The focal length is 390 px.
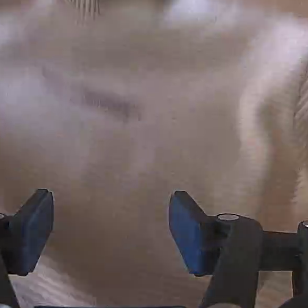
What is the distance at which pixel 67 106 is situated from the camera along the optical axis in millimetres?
190

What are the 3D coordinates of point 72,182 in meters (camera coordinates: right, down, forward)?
(-0.035, 0.013, 0.166)

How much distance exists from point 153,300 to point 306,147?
0.107 m

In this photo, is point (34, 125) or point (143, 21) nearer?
point (34, 125)

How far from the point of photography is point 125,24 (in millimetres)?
230

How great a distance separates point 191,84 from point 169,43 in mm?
35

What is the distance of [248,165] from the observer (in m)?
0.178

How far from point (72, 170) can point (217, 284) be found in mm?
113

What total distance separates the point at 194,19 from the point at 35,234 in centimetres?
18.7

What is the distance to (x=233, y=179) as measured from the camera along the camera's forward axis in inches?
6.83

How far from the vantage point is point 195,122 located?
19.5 cm

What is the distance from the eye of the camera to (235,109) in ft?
0.659

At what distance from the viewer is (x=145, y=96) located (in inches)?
7.93

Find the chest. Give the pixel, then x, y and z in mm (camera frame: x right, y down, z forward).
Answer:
[105,104], at (-24, -25, 195)

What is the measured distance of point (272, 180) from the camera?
0.175 m

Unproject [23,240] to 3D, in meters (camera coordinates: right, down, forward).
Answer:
(-0.031, 0.022, 0.090)

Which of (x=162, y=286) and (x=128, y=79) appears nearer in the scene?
(x=162, y=286)

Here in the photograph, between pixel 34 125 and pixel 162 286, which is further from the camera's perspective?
pixel 34 125
